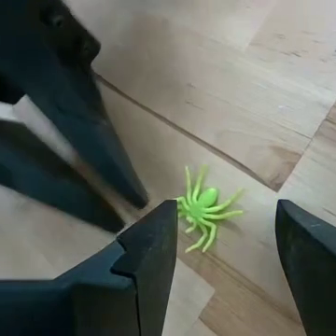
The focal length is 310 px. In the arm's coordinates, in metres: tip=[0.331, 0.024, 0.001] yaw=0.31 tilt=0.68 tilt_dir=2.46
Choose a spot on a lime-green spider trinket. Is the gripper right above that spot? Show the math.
Lime-green spider trinket: pixel (204, 210)
Spot straight below the gripper: (243, 219)
Gap right in the picture ≈ -0.016 m
Gap up in the picture ≈ 0.004 m
Picture right, in the arm's axes = (cos(yaw), sin(yaw)) = (cos(0.31), sin(0.31)) = (0.952, 0.305)
Picture up, in the arm's axes = (-sin(yaw), cos(yaw)) = (-0.305, 0.952)
Move = gap right · picture right + gap up · picture up = -0.016 · (0.952, 0.305) + 0.004 · (-0.305, 0.952) = (-0.016, -0.001) m
New position = tip + move = (0.331, 0.024) + (-0.016, -0.001) = (0.315, 0.023) m
Length of the move = √((-0.016)² + (-0.001)²) = 0.016 m
Lined up (within 0.02 m)? 0.016 < 0.02, so yes
